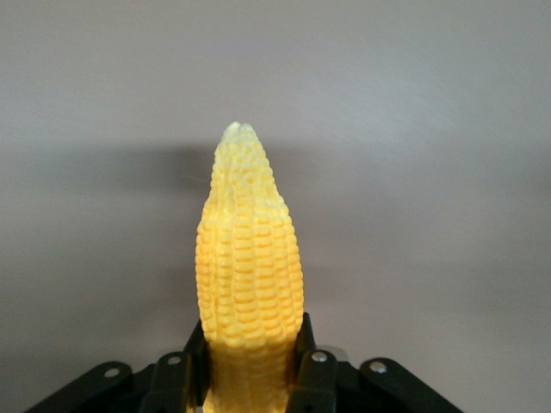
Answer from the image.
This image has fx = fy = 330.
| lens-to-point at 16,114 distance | 221 mm |
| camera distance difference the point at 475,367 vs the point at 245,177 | 119 mm |
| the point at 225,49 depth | 210 mm |
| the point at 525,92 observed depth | 209 mm |
